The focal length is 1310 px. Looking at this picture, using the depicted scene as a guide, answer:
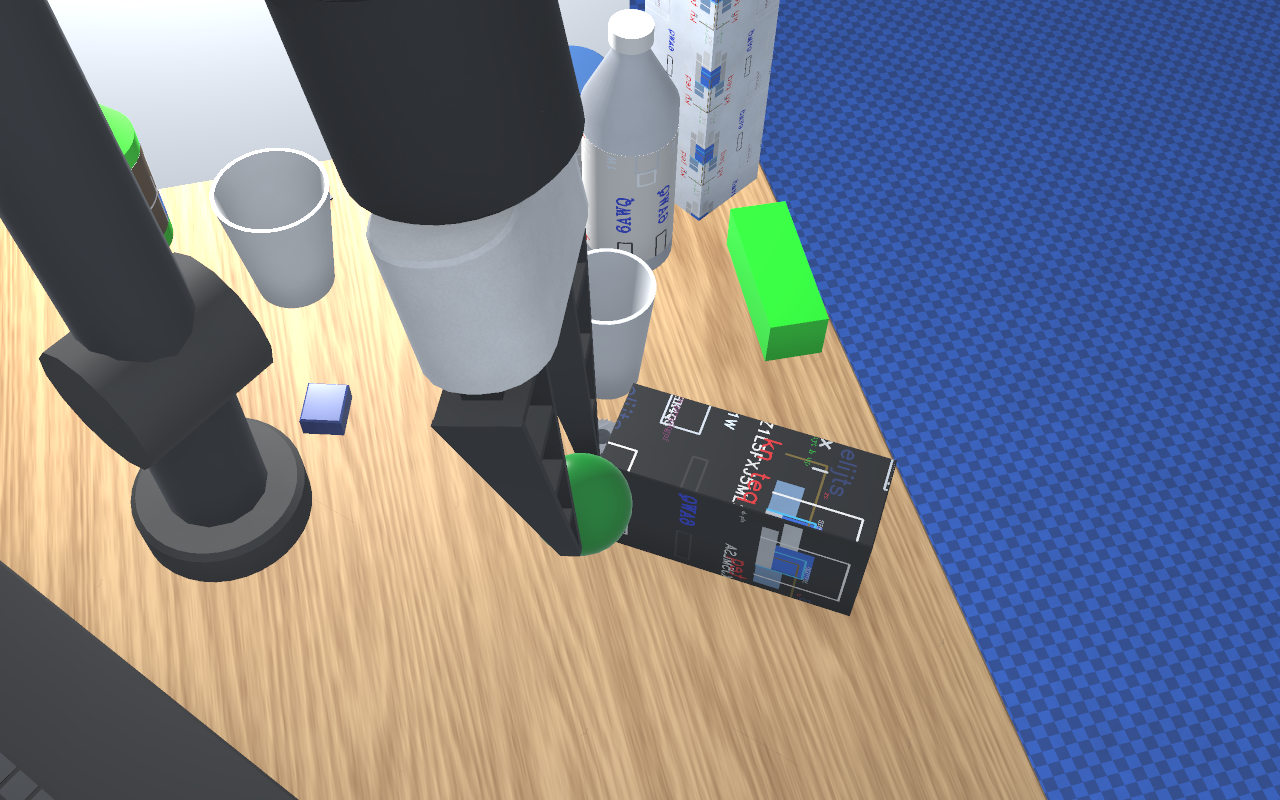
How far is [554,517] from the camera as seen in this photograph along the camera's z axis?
45.5 cm

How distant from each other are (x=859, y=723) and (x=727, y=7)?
475 millimetres

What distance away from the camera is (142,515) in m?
0.838

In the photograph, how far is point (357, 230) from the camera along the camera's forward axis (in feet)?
3.377

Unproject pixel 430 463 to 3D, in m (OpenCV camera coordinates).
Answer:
(-0.145, 0.044, 0.906)

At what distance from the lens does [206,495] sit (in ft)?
2.643

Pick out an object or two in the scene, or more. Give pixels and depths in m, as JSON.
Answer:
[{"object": "block", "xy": [325, 409], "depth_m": 0.909}, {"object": "bottle", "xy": [630, 144], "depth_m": 0.896}]

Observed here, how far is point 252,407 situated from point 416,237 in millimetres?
616

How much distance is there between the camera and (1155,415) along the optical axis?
2100 mm

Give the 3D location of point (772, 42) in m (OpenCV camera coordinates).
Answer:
(0.096, -0.260, 0.955)

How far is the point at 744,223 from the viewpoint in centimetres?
98.8

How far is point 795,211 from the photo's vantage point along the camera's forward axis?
234.3 cm

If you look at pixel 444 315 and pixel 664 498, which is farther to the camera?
pixel 664 498

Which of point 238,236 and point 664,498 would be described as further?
point 238,236

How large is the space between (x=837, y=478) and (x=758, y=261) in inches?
8.99

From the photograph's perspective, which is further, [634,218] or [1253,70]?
[1253,70]

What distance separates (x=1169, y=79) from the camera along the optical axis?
2.566 meters

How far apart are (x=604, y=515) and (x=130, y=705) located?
1.446ft
